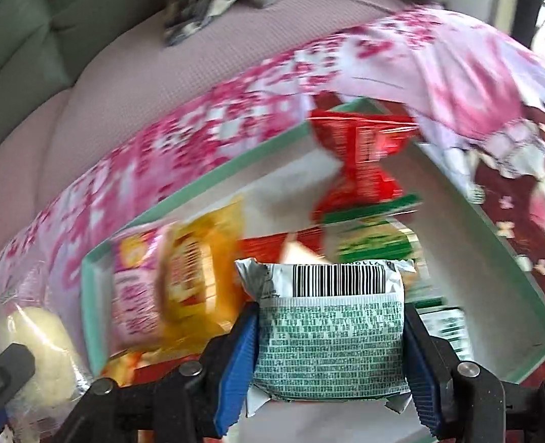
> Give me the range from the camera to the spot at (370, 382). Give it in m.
0.095
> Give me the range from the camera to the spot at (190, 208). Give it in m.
0.256
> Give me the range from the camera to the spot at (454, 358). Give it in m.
0.074
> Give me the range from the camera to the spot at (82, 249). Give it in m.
0.301
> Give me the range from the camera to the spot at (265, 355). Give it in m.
0.103
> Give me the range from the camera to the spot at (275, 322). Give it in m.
0.104
